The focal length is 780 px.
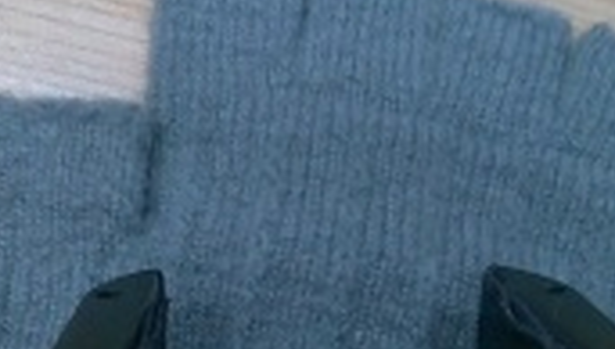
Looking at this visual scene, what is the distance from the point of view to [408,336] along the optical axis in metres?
0.10

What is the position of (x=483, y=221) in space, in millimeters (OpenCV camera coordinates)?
(25, 7, 115)

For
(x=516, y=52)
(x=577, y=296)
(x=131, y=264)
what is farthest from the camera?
(x=516, y=52)

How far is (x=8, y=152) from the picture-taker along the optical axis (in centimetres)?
12.6

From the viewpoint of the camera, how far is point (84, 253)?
0.354ft

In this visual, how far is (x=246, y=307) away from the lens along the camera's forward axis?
0.338ft

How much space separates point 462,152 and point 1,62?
82mm

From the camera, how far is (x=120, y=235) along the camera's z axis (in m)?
0.11

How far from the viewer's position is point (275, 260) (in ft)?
0.35

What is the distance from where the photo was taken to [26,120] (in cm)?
13.4

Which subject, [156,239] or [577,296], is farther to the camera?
[156,239]

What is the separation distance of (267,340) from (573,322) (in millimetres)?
38

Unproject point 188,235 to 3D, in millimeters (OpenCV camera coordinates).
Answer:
(-17, 9, 110)

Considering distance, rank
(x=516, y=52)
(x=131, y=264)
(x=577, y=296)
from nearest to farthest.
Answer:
1. (x=577, y=296)
2. (x=131, y=264)
3. (x=516, y=52)

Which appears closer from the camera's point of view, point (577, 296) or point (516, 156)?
point (577, 296)

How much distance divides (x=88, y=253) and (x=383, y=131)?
0.156ft

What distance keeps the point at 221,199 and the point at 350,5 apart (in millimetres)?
45

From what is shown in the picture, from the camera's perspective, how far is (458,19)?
0.451 feet

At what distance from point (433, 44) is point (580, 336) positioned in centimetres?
6.7

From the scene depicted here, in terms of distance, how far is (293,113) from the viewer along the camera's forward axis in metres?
0.12

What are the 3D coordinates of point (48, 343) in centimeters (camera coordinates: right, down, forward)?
(-3.5, 2.2, 10.0)

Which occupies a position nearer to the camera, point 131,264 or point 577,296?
point 577,296
